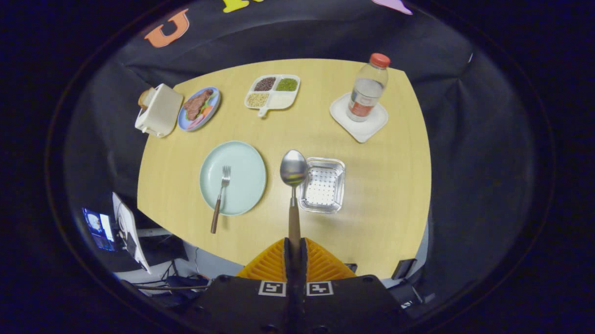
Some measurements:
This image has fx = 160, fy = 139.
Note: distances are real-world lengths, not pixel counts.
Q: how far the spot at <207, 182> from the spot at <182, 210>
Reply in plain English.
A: Measured point to point, the spot at <207, 182> and the spot at <182, 210> are 0.172 m apart.
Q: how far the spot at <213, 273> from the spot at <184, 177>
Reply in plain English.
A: Measured point to point, the spot at <213, 273> and the spot at <184, 177> are 1.573 m apart.
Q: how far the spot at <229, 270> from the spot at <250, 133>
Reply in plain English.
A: Measured point to point, the spot at <229, 270> and the spot at <250, 133> are 1.555 m apart.
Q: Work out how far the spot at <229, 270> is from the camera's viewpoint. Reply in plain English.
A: Along the camera's viewing axis, the spot at <229, 270> is 1.106 m out.
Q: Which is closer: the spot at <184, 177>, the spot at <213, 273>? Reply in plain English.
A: For the spot at <184, 177> versus the spot at <213, 273>, closer to the camera is the spot at <184, 177>.
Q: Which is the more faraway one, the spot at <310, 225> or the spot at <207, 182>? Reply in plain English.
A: Seen from the camera, of the spot at <310, 225> and the spot at <207, 182> the further one is the spot at <207, 182>.
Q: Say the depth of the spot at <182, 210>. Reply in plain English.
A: From the lens, the spot at <182, 210> is about 0.397 m away.
